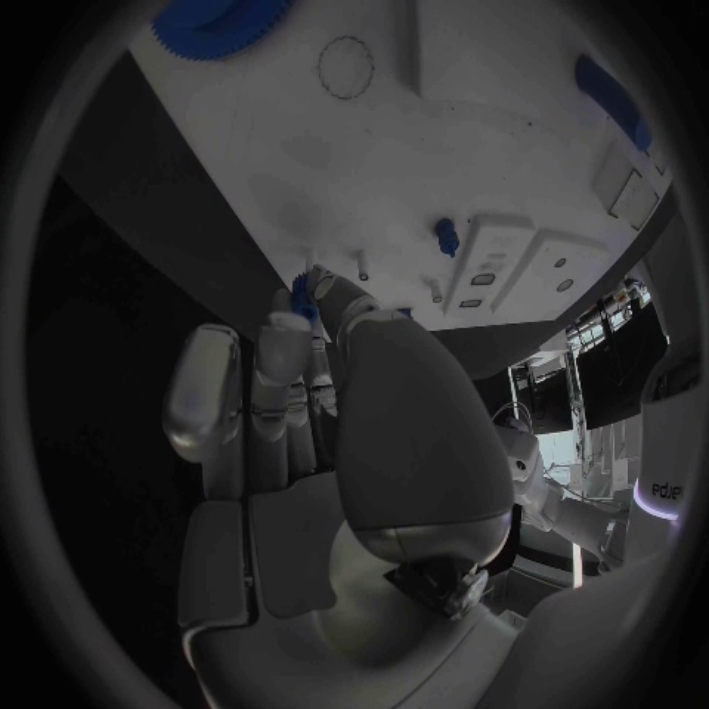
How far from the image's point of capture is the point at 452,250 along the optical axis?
117 millimetres

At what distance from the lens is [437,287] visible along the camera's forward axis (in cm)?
17.3

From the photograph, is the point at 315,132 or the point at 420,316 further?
the point at 420,316

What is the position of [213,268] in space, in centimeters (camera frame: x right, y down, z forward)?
(-12.3, -6.2, 14.9)

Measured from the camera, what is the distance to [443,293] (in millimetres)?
190

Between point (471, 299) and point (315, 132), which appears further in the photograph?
point (471, 299)

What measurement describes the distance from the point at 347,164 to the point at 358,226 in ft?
0.130

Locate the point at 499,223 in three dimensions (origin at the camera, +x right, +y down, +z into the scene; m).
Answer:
(0.108, -0.074, 0.106)

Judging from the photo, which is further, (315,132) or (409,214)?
(409,214)

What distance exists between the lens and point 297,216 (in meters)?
0.116

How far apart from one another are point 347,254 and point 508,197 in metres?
0.123

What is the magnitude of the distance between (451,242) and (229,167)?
5.59 inches

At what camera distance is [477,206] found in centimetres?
10.3

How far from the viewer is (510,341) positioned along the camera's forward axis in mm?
315

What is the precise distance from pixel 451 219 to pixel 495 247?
4.5 cm

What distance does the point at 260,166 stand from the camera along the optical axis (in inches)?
3.31

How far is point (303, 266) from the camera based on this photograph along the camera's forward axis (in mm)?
156

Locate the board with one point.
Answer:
[488,133]
